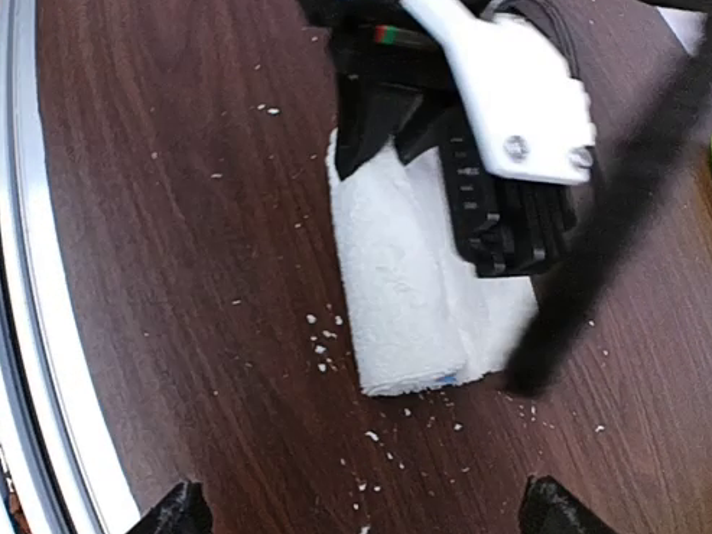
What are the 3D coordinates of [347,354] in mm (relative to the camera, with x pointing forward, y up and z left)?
(229, -41, 4)

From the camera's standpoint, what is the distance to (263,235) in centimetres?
23.3

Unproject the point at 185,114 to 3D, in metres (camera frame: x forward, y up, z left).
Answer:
(0.238, 0.079, 0.090)

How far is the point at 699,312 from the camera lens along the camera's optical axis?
33.4cm

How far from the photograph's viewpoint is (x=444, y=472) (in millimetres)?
226

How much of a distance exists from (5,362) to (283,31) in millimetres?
241

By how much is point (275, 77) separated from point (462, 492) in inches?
9.71

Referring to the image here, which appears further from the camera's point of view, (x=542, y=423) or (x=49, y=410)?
(x=542, y=423)

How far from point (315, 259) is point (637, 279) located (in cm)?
23.7

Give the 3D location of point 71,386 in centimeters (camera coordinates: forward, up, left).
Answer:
(18.2, -5.2, 12.2)

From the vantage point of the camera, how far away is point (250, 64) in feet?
0.857

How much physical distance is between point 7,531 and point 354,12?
243mm

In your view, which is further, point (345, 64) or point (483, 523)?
point (483, 523)

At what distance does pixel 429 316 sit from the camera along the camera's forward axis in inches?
7.63

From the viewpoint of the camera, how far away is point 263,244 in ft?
0.760

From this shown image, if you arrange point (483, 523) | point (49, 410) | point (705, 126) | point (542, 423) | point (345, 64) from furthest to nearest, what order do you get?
point (705, 126) > point (542, 423) > point (483, 523) > point (49, 410) > point (345, 64)

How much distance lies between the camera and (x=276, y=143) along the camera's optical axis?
0.251 meters

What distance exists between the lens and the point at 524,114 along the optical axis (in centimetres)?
12.6

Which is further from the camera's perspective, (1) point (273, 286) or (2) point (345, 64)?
(1) point (273, 286)

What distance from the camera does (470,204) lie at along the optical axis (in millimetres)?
131

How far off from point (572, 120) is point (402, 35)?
61mm

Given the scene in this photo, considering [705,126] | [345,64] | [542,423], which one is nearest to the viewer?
[345,64]

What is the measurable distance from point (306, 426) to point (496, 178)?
0.466 feet
